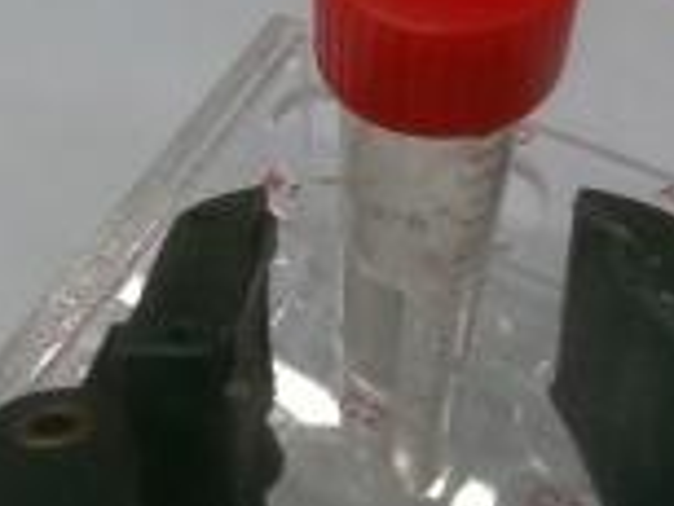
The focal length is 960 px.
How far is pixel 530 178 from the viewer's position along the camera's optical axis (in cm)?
13.2

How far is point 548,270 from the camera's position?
0.117m

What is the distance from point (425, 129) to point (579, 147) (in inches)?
2.59

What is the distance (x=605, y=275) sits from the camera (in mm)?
90

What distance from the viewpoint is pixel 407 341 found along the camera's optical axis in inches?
4.27

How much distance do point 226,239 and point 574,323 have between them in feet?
0.118

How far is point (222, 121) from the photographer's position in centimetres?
13.5

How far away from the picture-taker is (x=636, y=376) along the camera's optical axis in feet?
0.273

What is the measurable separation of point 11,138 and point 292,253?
0.449 feet

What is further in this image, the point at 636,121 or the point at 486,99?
the point at 636,121

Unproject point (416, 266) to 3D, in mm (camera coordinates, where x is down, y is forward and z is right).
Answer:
(1, 96, 8)

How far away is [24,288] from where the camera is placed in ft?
0.671

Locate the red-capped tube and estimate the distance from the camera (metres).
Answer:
[429, 200], 0.086 metres

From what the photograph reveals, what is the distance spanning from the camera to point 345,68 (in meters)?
0.075

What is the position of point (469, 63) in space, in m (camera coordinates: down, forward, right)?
(-0.014, 0.070, 0.010)

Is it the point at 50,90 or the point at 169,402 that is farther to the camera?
the point at 50,90
